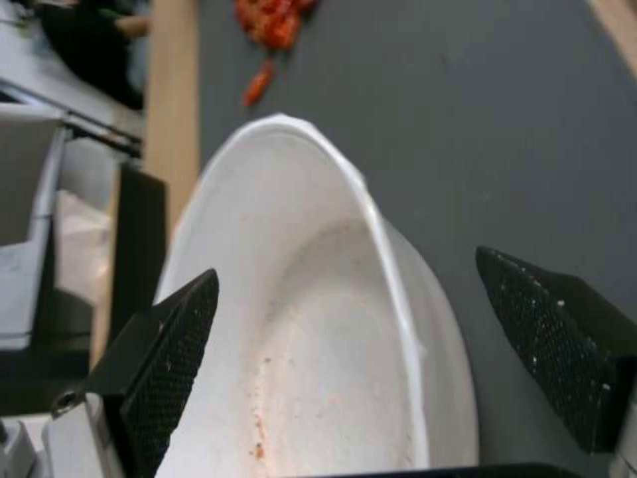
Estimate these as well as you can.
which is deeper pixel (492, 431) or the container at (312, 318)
The container at (312, 318).
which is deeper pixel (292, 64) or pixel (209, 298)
Pixel (292, 64).
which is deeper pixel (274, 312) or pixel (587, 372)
Pixel (274, 312).
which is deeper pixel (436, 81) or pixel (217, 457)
Pixel (217, 457).
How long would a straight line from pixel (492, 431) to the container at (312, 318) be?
Around 134 millimetres.
